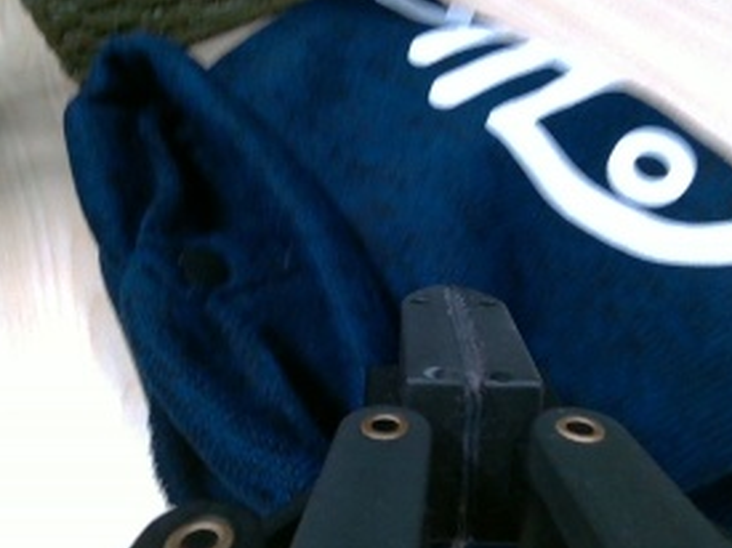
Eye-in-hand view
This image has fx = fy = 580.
the point at (642, 243) or the point at (528, 11) farther away = the point at (528, 11)
distance the cloth near (360, 211) to the point at (581, 530) = 4.2 inches
the point at (70, 275) z distance from camera = 8.9 inches
